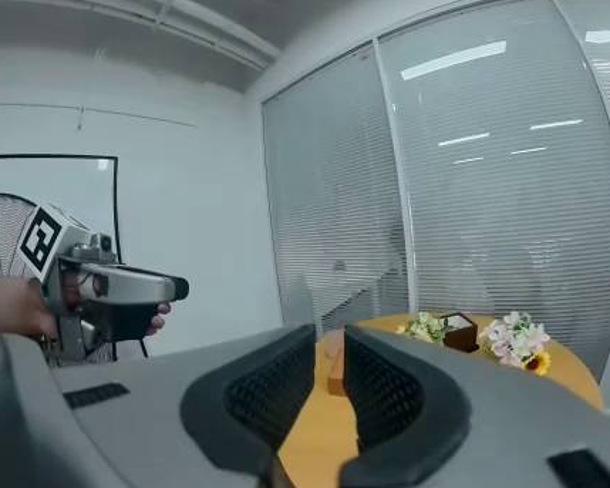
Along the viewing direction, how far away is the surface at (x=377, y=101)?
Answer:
1.05 metres
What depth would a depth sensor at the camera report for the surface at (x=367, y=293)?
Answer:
1.28 metres
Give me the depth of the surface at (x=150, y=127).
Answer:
1.30 metres
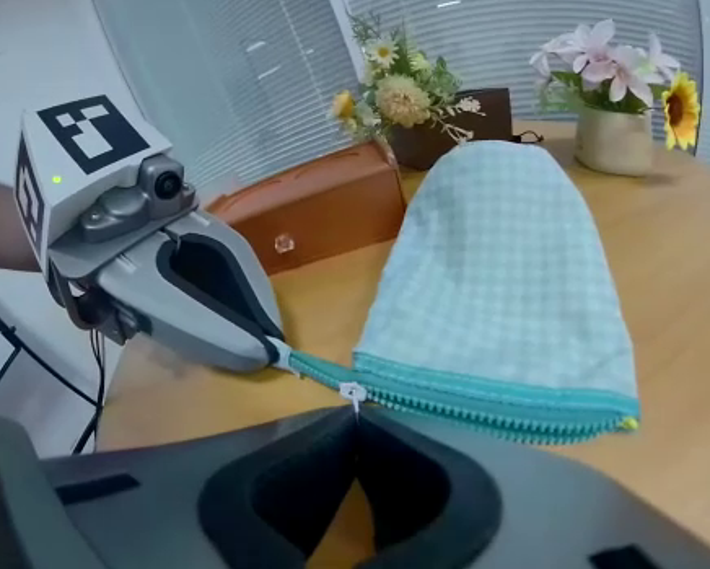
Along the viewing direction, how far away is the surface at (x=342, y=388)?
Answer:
0.13 metres
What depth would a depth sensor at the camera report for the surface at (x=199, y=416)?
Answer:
0.15 metres
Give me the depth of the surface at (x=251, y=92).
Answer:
0.74 metres
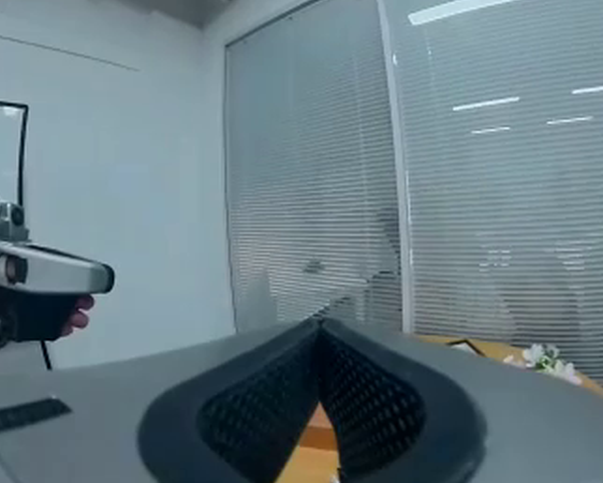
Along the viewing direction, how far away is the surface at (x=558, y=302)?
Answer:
0.79 metres
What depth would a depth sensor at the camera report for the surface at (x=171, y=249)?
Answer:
1.66 metres
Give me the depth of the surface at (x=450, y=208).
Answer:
0.99 metres
